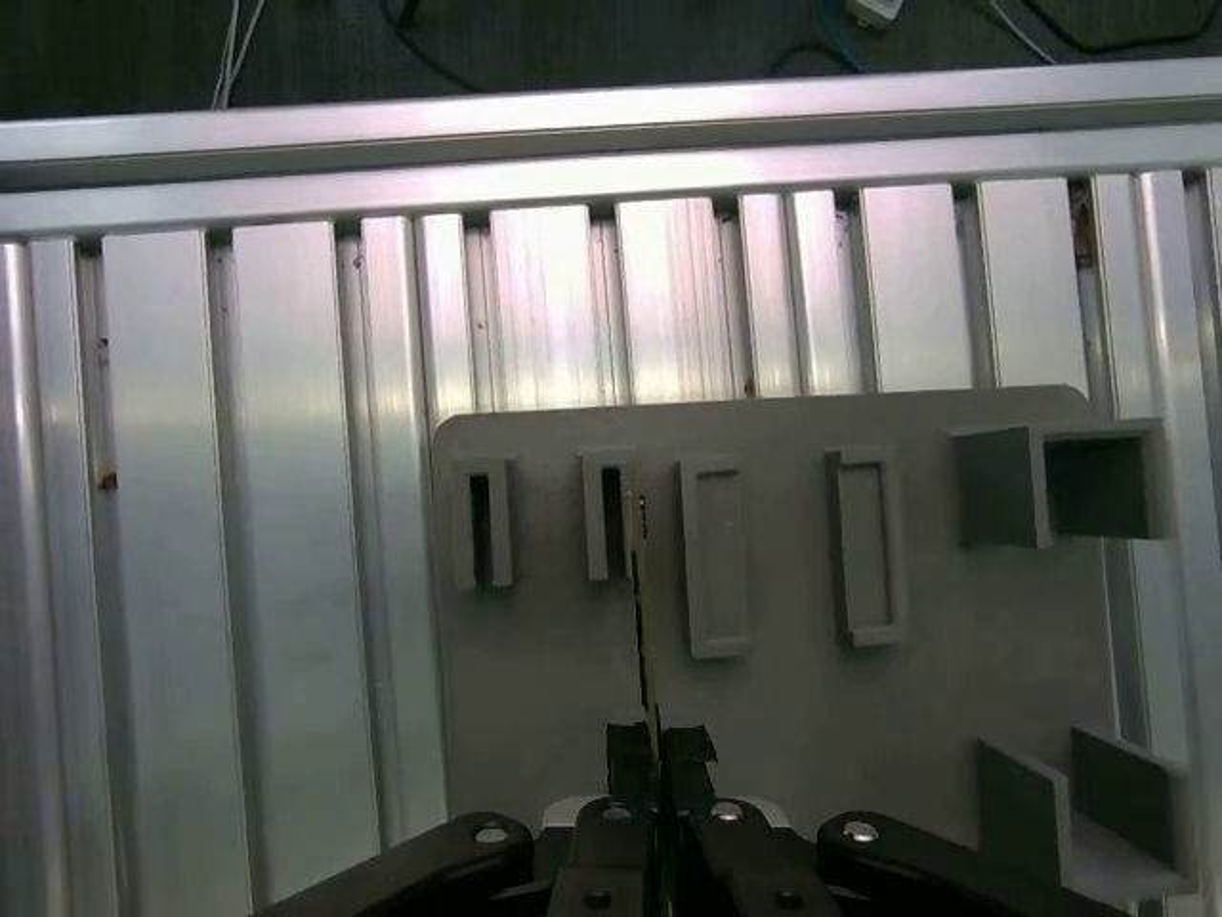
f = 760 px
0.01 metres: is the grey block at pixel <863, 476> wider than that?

Yes

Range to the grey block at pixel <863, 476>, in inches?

8.8 inches

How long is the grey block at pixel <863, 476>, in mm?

58 millimetres

